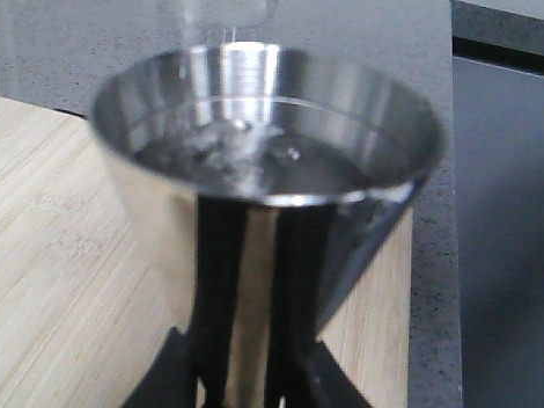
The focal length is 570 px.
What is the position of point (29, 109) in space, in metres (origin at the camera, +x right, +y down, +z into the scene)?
(-0.127, -0.049, 0.296)

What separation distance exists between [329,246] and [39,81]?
336 millimetres

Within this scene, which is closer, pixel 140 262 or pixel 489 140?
pixel 140 262

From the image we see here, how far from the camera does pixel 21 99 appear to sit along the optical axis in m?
0.340

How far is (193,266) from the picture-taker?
0.079 m

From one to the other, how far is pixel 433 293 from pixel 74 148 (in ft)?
0.595

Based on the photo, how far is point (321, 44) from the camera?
48.8 cm

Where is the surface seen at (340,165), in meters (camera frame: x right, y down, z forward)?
(0.013, -0.008, 0.113)

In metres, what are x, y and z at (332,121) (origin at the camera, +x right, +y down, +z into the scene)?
(0.012, -0.017, 0.115)

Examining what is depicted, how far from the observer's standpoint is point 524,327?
0.829 metres

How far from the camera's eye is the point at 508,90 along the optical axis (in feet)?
2.165

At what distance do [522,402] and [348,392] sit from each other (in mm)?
953

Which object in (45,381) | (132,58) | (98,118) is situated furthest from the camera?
(132,58)

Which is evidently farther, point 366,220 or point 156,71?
point 156,71

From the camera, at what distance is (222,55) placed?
11.2 cm

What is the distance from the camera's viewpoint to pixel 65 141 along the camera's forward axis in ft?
0.908

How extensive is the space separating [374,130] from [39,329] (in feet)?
0.440

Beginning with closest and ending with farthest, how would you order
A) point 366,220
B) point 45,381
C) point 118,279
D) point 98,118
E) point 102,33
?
point 366,220 → point 98,118 → point 45,381 → point 118,279 → point 102,33

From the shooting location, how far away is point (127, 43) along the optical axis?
429 mm

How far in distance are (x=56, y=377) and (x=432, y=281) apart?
6.70 inches

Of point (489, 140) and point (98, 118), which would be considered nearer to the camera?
point (98, 118)

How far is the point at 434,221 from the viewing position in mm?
306
